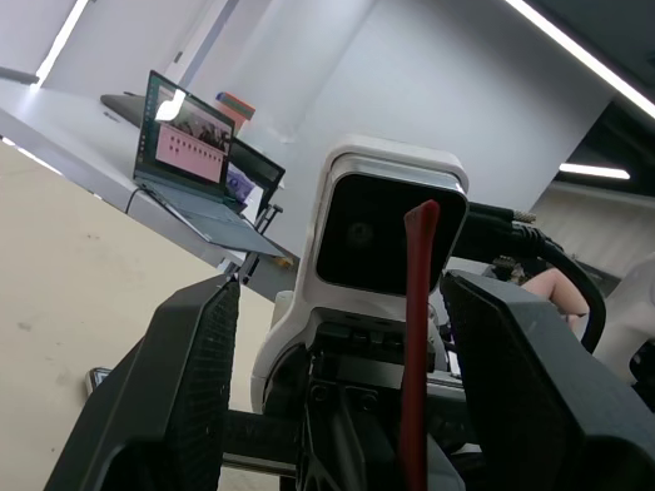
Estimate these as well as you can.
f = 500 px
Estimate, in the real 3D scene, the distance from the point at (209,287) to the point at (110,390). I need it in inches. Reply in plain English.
Straight-line distance, the point at (209,287) to the point at (110,390): 1.0 inches.
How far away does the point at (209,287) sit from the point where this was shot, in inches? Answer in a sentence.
The depth at the point at (209,287) is 3.4 inches.
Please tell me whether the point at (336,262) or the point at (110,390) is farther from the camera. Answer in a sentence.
Between the point at (336,262) and the point at (110,390), the greater distance from the camera belongs to the point at (336,262).
